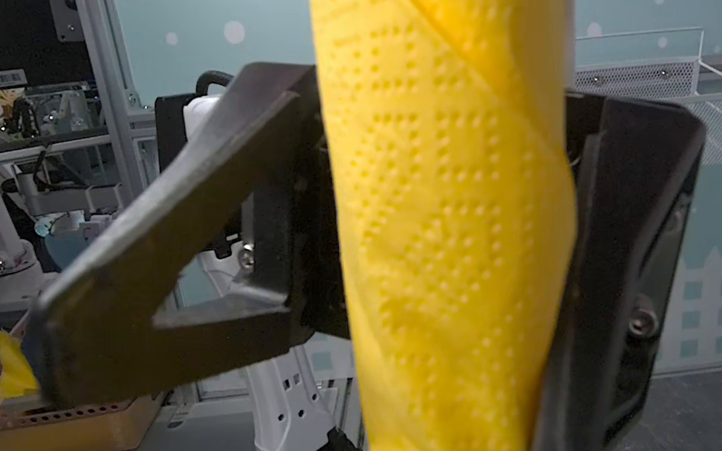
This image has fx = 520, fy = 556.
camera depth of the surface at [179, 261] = 0.09 m
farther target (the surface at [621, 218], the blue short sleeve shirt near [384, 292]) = can't see any blue short sleeve shirt
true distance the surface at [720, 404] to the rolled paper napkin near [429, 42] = 0.80 m
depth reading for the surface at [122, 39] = 0.74 m
